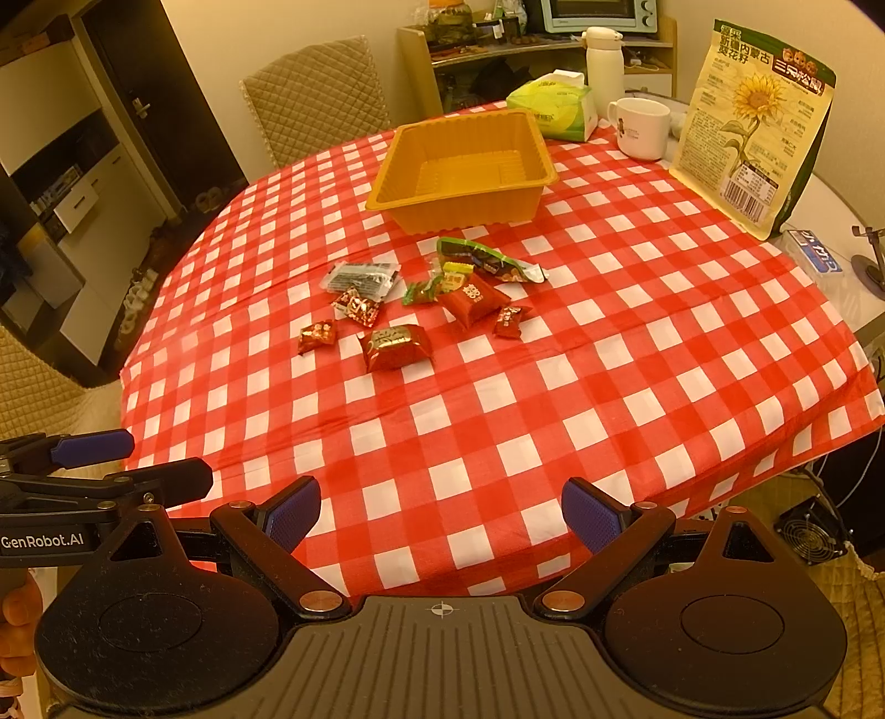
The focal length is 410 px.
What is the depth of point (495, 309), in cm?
39.4
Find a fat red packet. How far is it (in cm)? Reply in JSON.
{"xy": [473, 298], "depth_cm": 37.3}
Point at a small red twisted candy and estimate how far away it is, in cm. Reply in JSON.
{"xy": [316, 336], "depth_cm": 40.2}
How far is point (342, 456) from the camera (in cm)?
33.5
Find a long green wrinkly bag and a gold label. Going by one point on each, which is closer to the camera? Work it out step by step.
Long green wrinkly bag: pixel (487, 259), depth ~ 40.0 cm
Gold label: pixel (394, 339), depth ~ 35.8 cm
Compare the depths: 35.8 < 40.0
Answer: gold label
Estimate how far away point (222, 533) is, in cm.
7.5
